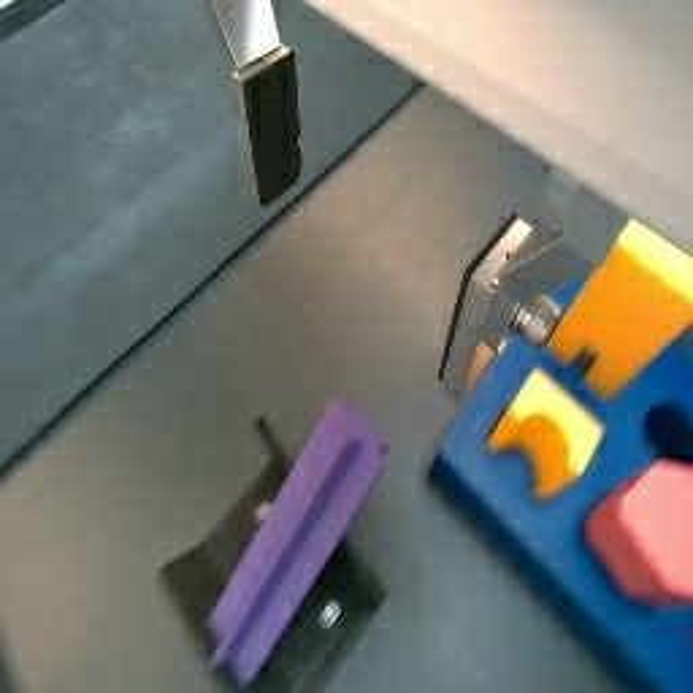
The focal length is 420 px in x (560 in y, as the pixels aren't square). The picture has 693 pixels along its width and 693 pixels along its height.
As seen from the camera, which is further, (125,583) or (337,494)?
(125,583)

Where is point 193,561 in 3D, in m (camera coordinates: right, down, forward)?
(-0.108, 0.121, 0.313)

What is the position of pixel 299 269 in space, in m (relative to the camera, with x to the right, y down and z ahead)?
(-0.040, -0.058, 0.422)

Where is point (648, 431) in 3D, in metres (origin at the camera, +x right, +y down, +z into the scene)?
(0.250, 0.052, 0.337)

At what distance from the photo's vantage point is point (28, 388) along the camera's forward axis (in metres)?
0.356

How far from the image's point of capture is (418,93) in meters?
0.505

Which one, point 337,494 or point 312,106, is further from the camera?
point 312,106

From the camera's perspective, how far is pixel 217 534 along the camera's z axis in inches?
12.99

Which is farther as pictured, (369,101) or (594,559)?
(369,101)

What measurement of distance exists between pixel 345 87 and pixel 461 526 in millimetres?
357

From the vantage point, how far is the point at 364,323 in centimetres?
39.9

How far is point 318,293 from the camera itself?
0.411m

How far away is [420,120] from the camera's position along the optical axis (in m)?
0.490

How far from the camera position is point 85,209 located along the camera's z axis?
0.362 meters

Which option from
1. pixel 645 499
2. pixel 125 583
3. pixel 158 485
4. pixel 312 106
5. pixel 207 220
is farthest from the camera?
pixel 312 106

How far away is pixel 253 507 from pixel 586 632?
246mm

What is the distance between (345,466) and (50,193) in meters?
0.307

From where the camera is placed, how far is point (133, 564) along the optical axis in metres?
0.330

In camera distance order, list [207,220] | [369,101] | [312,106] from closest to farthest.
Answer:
[207,220], [312,106], [369,101]

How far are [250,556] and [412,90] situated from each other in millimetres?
431

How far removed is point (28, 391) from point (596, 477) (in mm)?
452

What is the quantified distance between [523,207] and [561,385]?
183 mm

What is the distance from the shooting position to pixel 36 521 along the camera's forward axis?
34.3 centimetres
